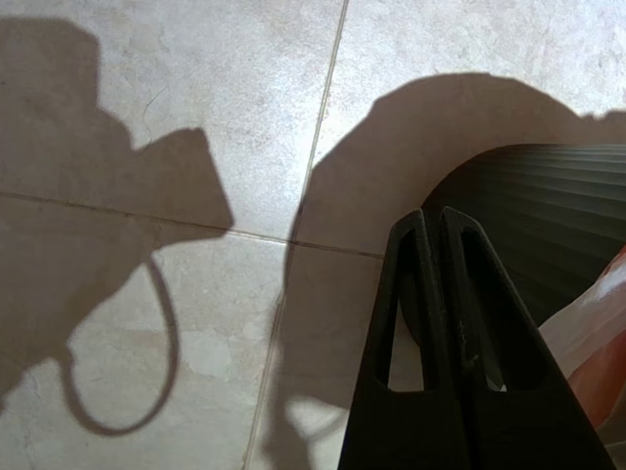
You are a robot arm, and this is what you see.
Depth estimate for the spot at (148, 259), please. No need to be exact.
38 cm
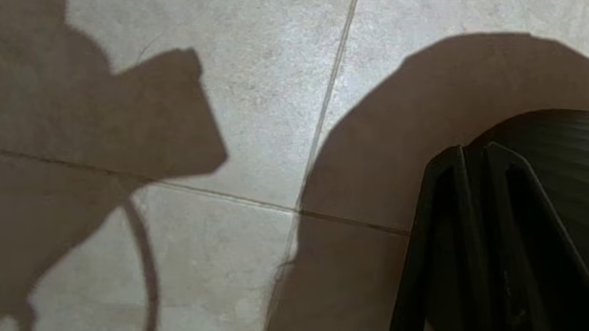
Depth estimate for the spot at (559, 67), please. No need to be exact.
40 cm
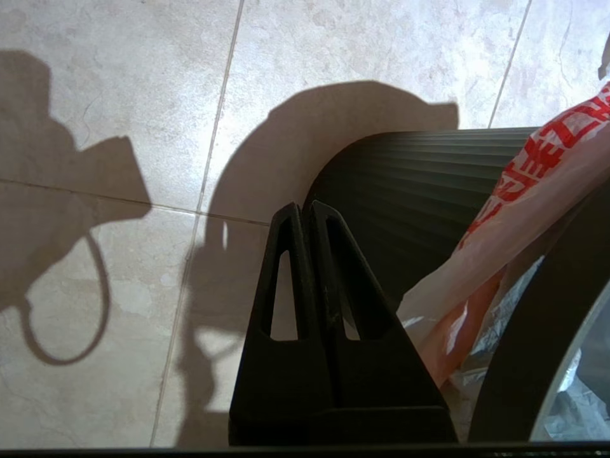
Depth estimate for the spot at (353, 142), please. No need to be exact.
42 cm
